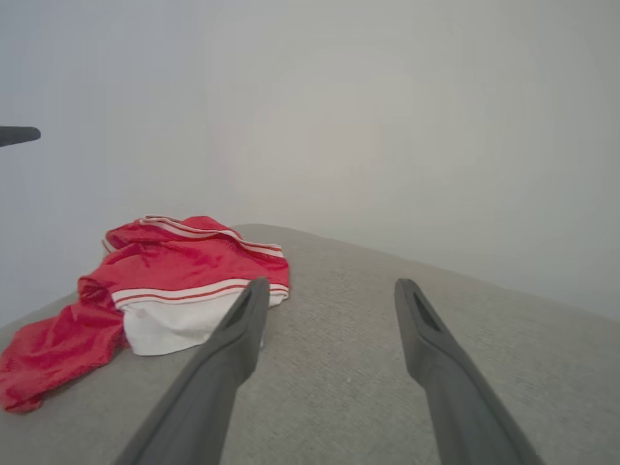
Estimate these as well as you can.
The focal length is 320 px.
- How far back from the lens is pixel (6, 221) in cm?
- Judging by eye, pixel (6, 221) is 73.4 cm from the camera.
- Determine whether pixel (361, 201) is positioned farther from the camera than pixel (473, 95). Yes or no?
- yes
- Less than 90 cm from the camera: is that where pixel (526, 93) is? Yes or no?
- yes
